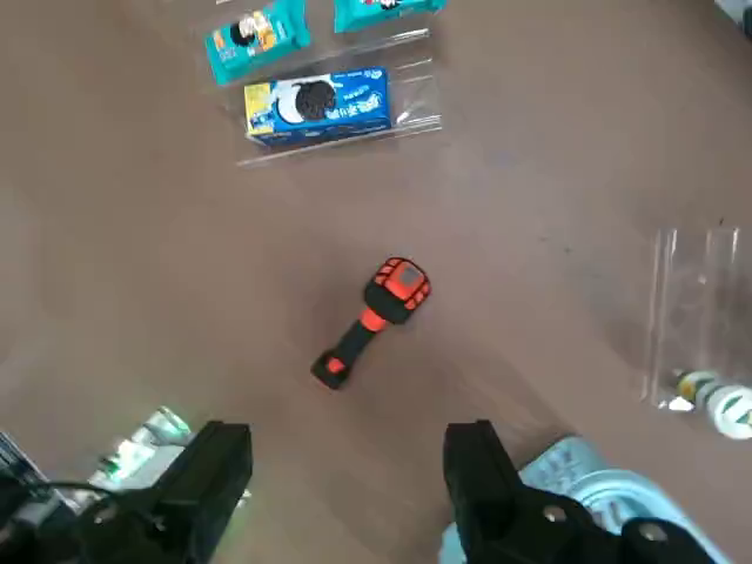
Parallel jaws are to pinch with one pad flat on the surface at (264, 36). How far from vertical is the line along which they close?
2 degrees

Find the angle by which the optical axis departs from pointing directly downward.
11 degrees

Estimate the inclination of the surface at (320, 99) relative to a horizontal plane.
3 degrees

